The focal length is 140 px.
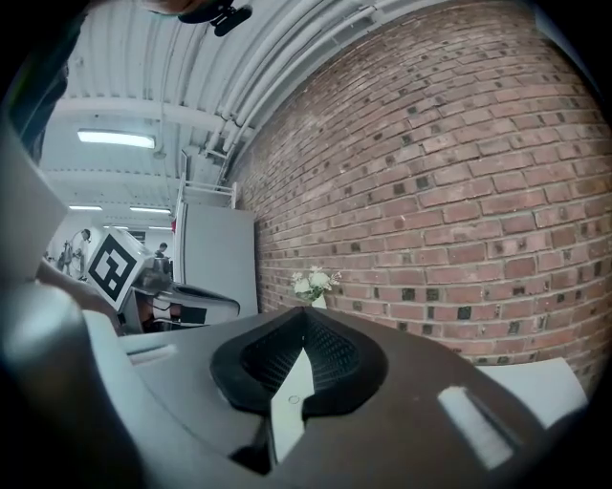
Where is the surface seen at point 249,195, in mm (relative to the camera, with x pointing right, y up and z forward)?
(-583, 460, 1408)

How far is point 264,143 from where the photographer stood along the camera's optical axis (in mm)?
1241

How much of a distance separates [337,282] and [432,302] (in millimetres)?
369

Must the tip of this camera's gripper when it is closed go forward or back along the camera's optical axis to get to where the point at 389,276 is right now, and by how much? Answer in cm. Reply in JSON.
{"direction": "forward", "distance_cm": 34.1}

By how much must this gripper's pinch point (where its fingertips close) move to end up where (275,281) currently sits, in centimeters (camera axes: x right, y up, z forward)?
(-19.7, -23.7, 86.0)

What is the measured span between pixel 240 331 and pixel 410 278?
1.656ft

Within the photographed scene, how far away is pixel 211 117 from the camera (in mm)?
1250

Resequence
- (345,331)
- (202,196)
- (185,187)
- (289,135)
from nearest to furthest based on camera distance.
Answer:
(345,331) → (289,135) → (185,187) → (202,196)

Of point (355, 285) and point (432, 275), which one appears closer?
point (432, 275)

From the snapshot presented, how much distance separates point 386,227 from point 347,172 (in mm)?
296

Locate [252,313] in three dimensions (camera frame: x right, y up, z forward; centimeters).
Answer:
(-39.9, -56.7, 99.4)

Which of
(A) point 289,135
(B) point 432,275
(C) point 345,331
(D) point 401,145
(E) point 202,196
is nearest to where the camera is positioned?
(C) point 345,331

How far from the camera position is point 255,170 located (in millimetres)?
1321

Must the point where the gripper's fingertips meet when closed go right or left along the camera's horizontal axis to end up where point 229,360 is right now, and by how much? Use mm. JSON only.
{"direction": "left", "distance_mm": 22}

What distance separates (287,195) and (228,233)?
49.5cm

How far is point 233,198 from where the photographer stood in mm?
1513

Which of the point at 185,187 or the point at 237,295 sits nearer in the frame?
the point at 237,295

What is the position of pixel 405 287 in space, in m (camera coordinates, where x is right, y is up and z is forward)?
(0.329, -0.159, 0.404)

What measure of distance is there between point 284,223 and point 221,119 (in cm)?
134.8

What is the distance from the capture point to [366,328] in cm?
7.0

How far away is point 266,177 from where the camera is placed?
3.734 ft

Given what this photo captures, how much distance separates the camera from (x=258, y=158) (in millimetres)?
1303

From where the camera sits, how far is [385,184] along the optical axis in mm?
466

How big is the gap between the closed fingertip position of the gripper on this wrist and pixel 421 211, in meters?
0.48

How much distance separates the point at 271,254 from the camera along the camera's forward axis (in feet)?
3.35

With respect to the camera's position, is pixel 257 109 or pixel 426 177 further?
pixel 257 109

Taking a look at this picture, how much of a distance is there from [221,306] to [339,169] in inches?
26.09
